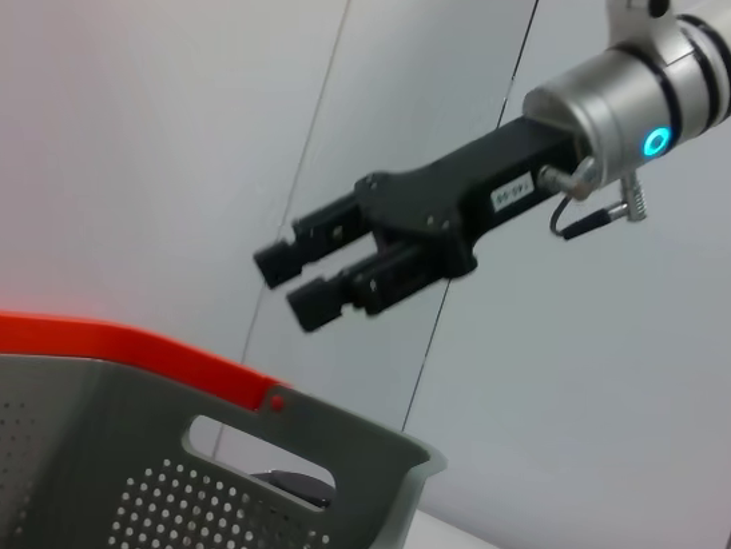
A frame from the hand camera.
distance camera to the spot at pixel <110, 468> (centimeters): 52.2
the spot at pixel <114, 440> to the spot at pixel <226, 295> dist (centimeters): 16.4
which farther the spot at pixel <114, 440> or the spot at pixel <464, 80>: spot at pixel <464, 80>
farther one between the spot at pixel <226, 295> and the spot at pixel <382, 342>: spot at pixel <382, 342>
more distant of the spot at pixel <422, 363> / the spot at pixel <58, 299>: spot at pixel <422, 363>
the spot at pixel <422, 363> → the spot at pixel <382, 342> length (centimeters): 10.1
